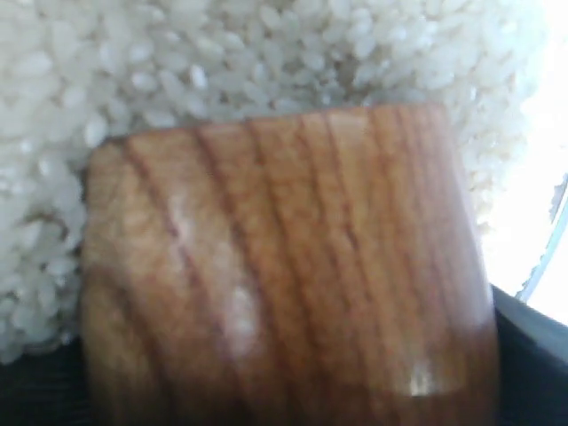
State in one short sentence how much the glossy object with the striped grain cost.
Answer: I can't tell its price from the photo.
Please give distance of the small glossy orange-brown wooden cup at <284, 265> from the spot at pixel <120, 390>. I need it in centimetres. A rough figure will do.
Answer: 3 cm
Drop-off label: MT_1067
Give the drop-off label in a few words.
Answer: MT_1067
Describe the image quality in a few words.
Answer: Slightly blurry, bright at right
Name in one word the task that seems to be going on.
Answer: Scooping
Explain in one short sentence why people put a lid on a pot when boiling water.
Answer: A lid traps heat so the water boils faster.
